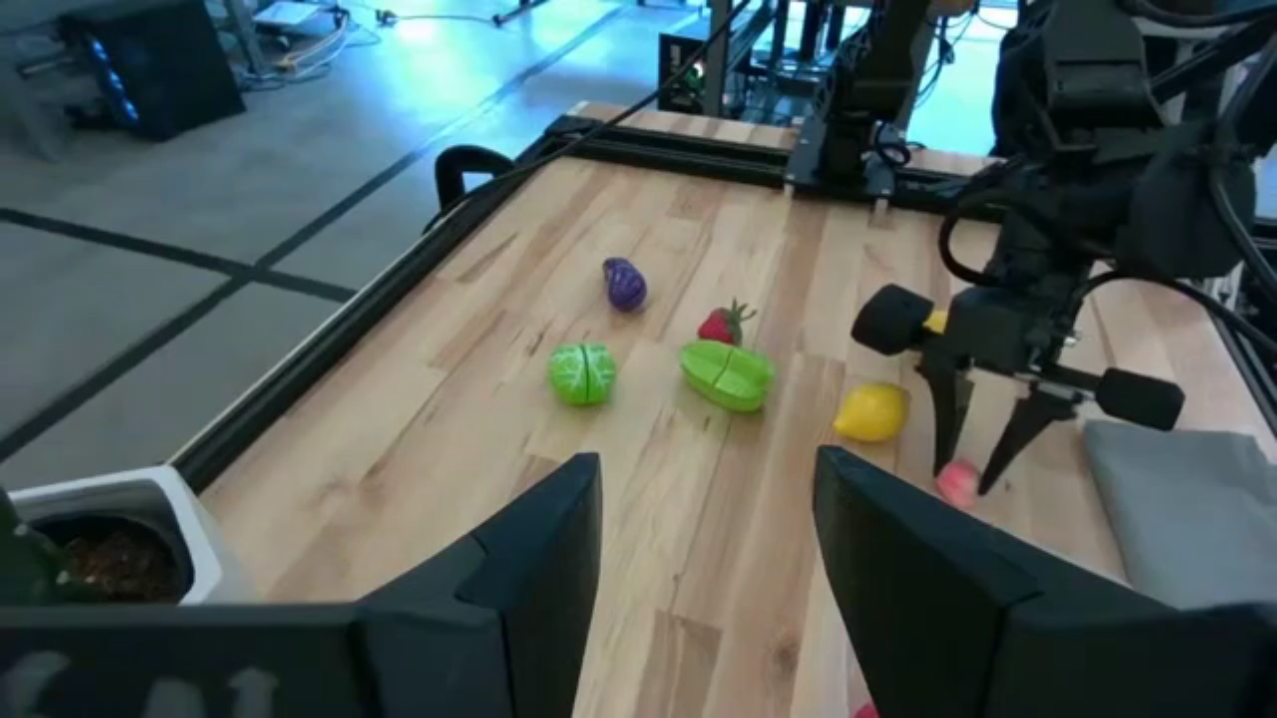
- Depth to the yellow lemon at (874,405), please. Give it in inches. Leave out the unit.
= 17.9
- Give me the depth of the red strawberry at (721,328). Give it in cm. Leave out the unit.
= 54.1
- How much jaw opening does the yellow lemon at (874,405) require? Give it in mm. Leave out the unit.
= 46
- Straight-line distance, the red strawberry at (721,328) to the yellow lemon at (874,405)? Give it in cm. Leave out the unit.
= 14.4
